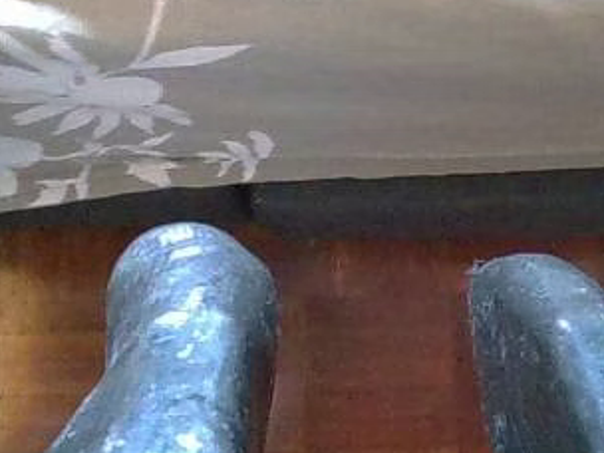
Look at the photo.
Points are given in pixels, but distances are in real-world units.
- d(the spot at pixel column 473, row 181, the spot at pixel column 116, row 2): 26 centimeters
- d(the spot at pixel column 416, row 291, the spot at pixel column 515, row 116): 36 centimeters
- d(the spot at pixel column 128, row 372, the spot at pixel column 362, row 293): 65 centimeters
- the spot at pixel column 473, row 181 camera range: 49 centimeters
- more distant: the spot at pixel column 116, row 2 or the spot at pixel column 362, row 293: the spot at pixel column 362, row 293
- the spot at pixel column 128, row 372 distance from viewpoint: 7 centimeters
